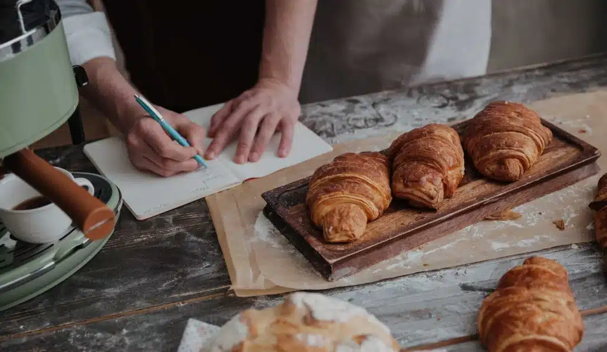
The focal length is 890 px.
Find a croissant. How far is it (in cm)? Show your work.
Location: (505, 140)
Edge pixels: (469, 154), (543, 125)
Span in pixels = √((543 − 469)² + (154 − 125)²) = 79 px
True span ≈ 9.3 cm
Distance = focal length × true span ÷ span in pixels = 890 × 9.3 ÷ 79 = 104.8 cm
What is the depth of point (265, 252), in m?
0.98
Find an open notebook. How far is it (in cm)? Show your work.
Location: (195, 182)
Edge pixels: (106, 177), (332, 149)
Span in pixels = √((332 − 106)² + (177 − 149)²) = 228 px
True span ≈ 28.3 cm
Distance = focal length × true span ÷ span in pixels = 890 × 28.3 ÷ 228 = 110.5 cm
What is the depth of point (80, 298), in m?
0.92
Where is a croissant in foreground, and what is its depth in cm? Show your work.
Location: (349, 194)
Edge pixels: (322, 232), (380, 153)
Span in pixels = √((380 − 322)² + (232 − 153)²) = 98 px
True span ≈ 10.7 cm
Distance = focal length × true span ÷ span in pixels = 890 × 10.7 ÷ 98 = 97.2 cm
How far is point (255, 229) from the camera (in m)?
1.01
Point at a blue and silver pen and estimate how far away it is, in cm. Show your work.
Location: (166, 125)
Edge pixels: (135, 95), (205, 167)
Span in pixels = √((205 − 135)² + (167 − 95)²) = 100 px
True span ≈ 12.5 cm
Distance = focal length × true span ÷ span in pixels = 890 × 12.5 ÷ 100 = 111.2 cm
